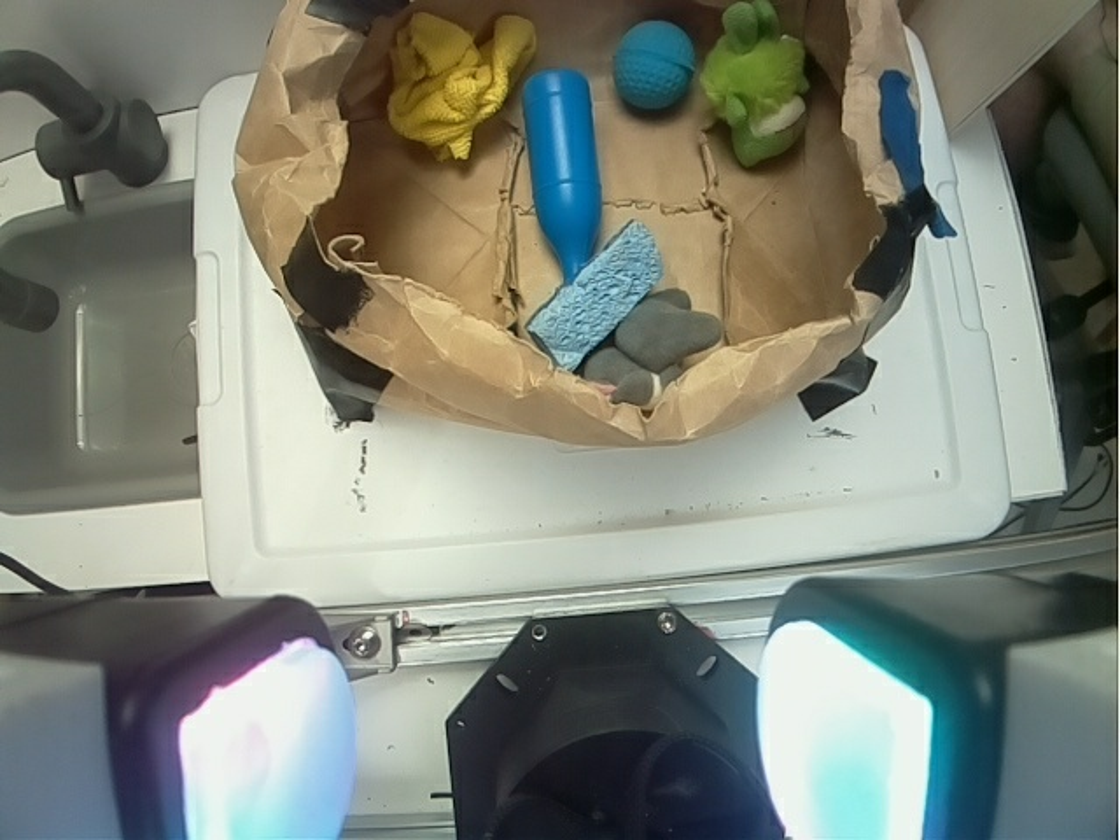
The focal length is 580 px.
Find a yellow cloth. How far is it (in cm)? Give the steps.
Position in the image: (459, 79)
Endpoints: (395, 37), (504, 103)
Size in the image = √((504 − 395)² + (103 − 37)²) = 127 px
Real size ≈ 5.8 cm
Depth = focal length × real size ÷ size in the image = 580 × 5.8 ÷ 127 = 26.5 cm
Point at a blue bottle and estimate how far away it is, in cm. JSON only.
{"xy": [564, 160], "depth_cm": 26.2}
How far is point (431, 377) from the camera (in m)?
0.177
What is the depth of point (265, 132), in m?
0.199
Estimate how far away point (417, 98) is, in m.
0.268
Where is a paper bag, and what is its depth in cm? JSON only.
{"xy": [419, 361], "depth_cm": 17.2}
